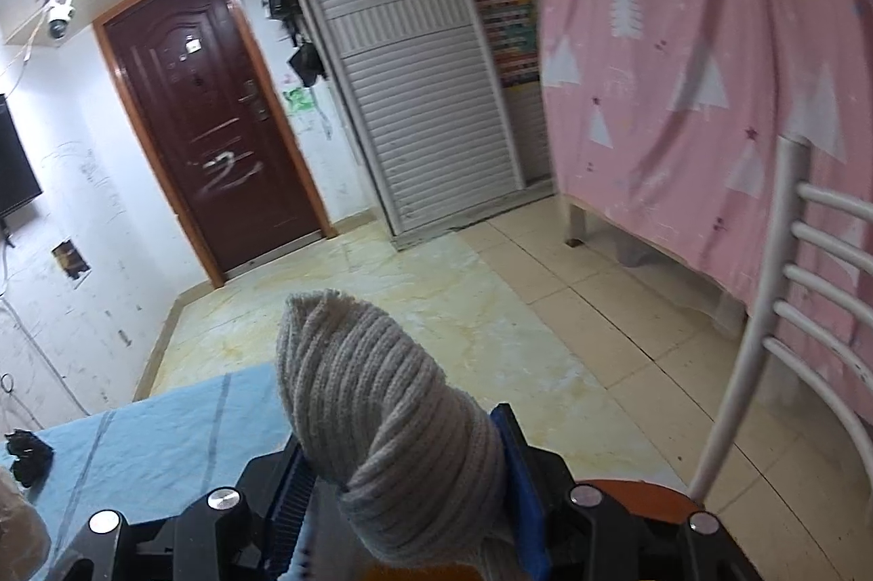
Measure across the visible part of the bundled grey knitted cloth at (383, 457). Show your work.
True size ≈ 4.2 cm
Edge pixels: (334, 489), (474, 399)
Size in pixels = sqrt((474 - 334)^2 + (489 - 399)^2) = 166 px
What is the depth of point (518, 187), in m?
2.15
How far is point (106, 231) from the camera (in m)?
1.89
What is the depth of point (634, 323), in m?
1.25
